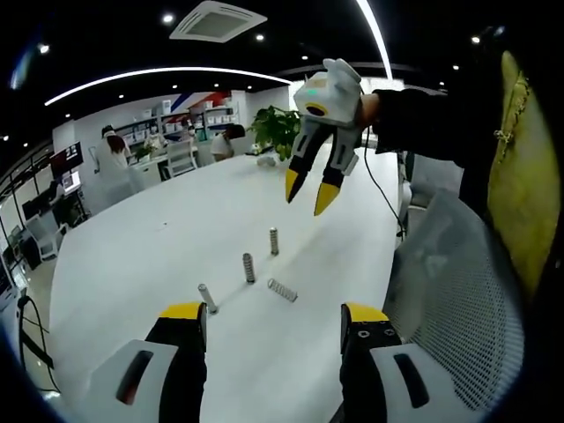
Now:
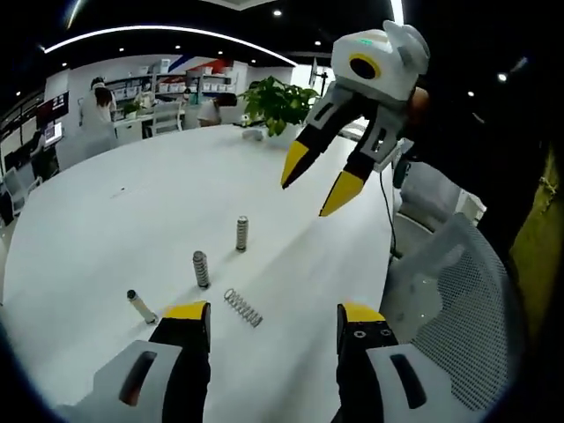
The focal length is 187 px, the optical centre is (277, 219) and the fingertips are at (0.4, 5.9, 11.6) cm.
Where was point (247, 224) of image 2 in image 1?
[276, 232]
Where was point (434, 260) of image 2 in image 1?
[430, 234]
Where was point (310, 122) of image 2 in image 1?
[295, 154]
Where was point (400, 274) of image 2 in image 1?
[404, 254]
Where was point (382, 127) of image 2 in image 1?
[342, 144]
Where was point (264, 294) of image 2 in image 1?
[297, 279]
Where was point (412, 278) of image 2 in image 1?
[414, 253]
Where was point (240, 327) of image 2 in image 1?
[281, 304]
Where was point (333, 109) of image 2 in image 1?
[308, 139]
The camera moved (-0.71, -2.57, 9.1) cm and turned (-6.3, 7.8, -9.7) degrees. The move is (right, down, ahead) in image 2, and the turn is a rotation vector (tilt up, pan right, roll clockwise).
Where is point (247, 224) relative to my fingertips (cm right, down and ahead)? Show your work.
In image 1: (276, 232)
Lens distortion: small
Corrected for the turn = (276, 232) rotated by (6.3, -7.8, 9.7) degrees = (250, 209)
Disparity in y = 209 - 224 = -15 px
Pixels from centre = 209 - 219 = -10 px
Depth = (focal length · move down - pixels from centre · move ahead) / disparity = (187 · (-2.57) - (-10) · 9.1) / (-15) = (-480.59 - (-91)) / (-15) = -389.59 / (-15) = 26.0 cm
Right of the camera = (x - centre x) · depth / focal length = (247 - 277) · 26.0 / 187 = -4.2 cm
Down from the camera = (y - centre y) · depth / focal length = (224 - 219) · 26.0 / 187 = 0.7 cm
From the fingertips = (right, down, depth) - fingertips = (-4.2, 0.7, 26.0) - (0.4, 5.9, 11.6) = (-4.6, -5.2, 14.4) cm
Between the fingers? no
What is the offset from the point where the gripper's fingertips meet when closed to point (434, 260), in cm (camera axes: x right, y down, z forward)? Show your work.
In image 1: (430, 234)
Lens distortion: too large to triangulate
Depth ≈ 20.1 cm
Right of the camera ≈ 23.6 cm
Down from the camera ≈ 6.2 cm
From the fingertips = (right, down, depth) - fingertips = (23.6, 6.2, 20.1) - (0.4, 5.9, 11.6) = (23.2, 0.3, 8.5) cm
Between the fingers? no
